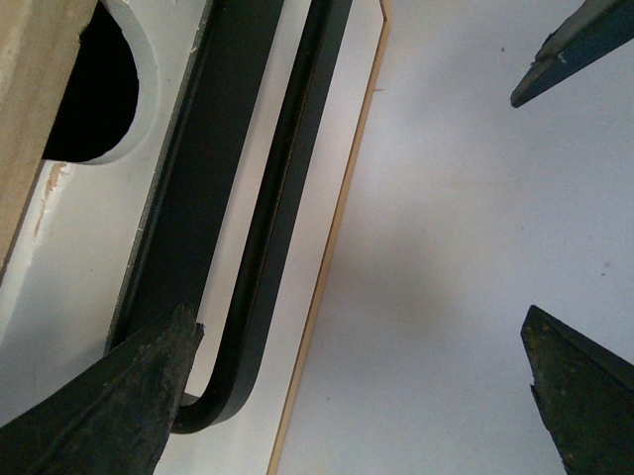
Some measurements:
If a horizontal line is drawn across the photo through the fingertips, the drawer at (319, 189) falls above it.
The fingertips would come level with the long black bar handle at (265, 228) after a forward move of 1.6 cm.
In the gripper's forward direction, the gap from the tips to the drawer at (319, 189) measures 14.7 cm.
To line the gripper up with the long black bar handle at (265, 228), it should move 2.2 cm to the left and 2.0 cm up.
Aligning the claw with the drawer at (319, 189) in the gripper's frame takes 0.7 cm to the left and 2.2 cm down.
